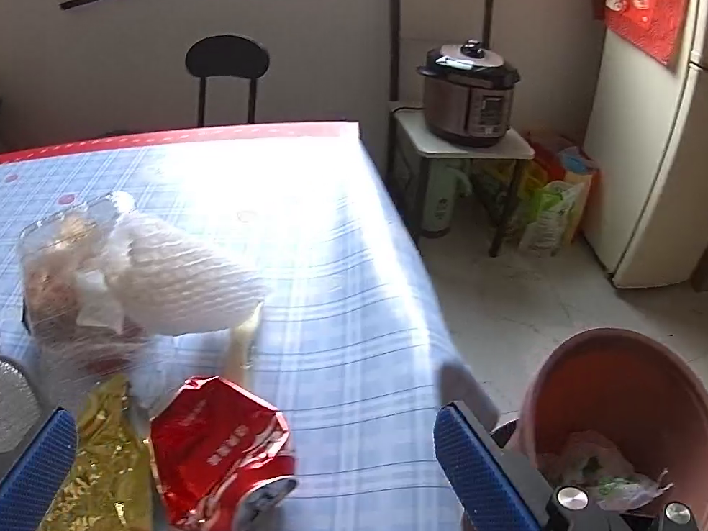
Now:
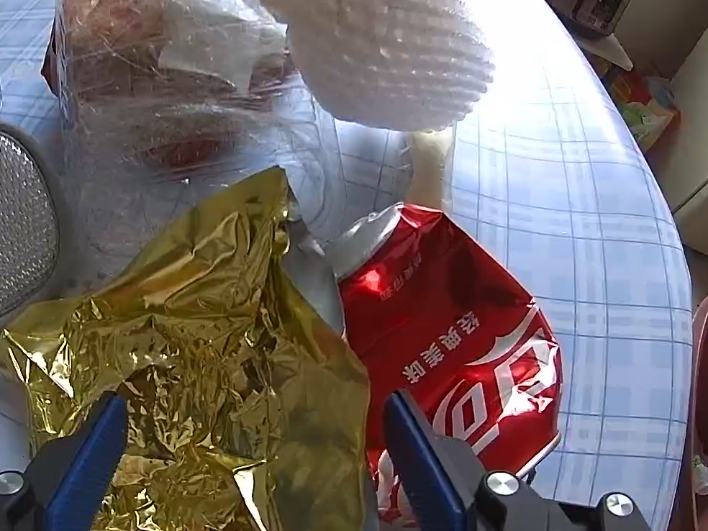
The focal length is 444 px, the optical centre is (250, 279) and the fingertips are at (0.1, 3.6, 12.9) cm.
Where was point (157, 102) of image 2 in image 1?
[79, 344]
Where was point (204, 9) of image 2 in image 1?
[93, 289]
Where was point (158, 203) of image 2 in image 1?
[89, 393]
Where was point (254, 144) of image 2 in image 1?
[130, 359]
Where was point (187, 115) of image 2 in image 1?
[93, 349]
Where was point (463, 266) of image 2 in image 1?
[232, 401]
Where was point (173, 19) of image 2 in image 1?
[80, 295]
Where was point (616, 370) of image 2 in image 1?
[368, 440]
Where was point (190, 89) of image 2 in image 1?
[94, 335]
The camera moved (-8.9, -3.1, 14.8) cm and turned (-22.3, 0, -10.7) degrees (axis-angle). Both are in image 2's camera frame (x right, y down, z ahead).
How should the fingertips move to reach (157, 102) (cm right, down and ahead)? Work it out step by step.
In image 1: (79, 344)
Lens distortion: too large to triangulate
Estimated depth: about 15.3 cm
Right of the camera: about -3.5 cm
Down from the camera: about -6.6 cm
Offset = (right, down, depth) - fingertips = (-3.5, -6.6, 15.3) - (0.1, 3.6, 12.9) = (-3.6, -10.2, 2.4) cm
Between the fingers? no
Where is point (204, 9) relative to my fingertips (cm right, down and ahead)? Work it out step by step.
In image 1: (93, 289)
Lens distortion: too large to triangulate
Estimated depth: about 14.6 cm
Right of the camera: about -1.8 cm
Down from the camera: about -10.3 cm
Offset = (right, down, depth) - fingertips = (-1.8, -10.3, 14.6) - (0.1, 3.6, 12.9) = (-1.9, -13.9, 1.7) cm
Between the fingers? no
